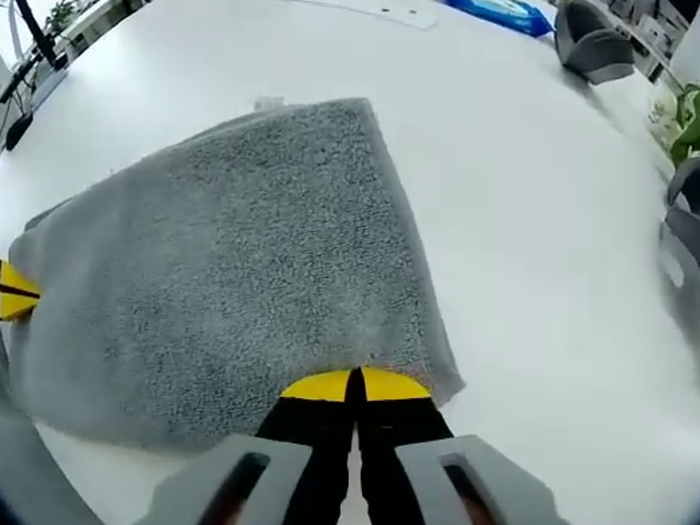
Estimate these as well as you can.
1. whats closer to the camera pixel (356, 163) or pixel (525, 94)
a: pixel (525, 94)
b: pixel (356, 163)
b
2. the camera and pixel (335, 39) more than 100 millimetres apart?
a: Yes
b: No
a
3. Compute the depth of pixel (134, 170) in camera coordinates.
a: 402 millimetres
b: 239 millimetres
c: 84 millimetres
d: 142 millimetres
d
